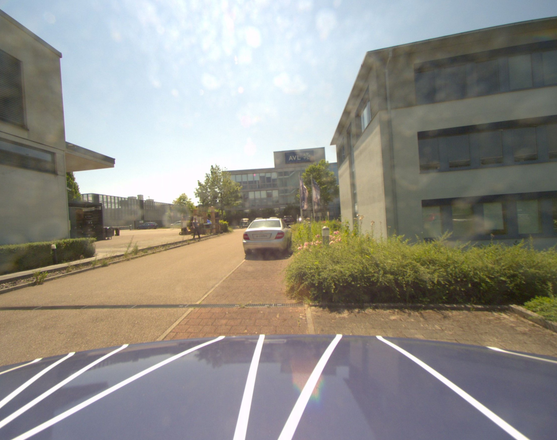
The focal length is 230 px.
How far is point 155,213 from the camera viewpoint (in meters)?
73.9

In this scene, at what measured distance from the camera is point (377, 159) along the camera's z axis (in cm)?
1199

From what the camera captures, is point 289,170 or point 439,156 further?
point 289,170

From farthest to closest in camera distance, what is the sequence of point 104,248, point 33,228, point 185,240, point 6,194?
point 185,240 → point 104,248 → point 33,228 → point 6,194

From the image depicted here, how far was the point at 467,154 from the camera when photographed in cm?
1114

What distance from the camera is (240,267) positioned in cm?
749

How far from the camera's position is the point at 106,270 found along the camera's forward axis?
318 inches

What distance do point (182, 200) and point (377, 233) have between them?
39.6 meters

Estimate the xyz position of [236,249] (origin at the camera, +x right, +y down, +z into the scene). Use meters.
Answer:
(-2.30, 1.57, 12.04)

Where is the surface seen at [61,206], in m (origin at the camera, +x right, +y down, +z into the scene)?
(-9.46, -0.58, 9.22)

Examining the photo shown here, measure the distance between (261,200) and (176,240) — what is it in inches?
1150

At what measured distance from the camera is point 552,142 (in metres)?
10.9

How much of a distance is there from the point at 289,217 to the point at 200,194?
14470mm

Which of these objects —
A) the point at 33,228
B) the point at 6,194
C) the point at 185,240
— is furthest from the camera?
the point at 185,240

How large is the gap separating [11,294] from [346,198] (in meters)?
20.8

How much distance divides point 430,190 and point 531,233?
4.53 m

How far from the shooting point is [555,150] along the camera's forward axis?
35.5ft

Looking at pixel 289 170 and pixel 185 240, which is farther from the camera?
pixel 289 170

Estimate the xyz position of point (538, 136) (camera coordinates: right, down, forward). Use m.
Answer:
(11.21, -3.63, 10.80)

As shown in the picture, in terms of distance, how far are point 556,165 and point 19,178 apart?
21.5 m

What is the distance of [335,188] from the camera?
37.2m

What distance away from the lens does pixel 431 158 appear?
37.1 feet

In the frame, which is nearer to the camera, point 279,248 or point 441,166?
point 279,248
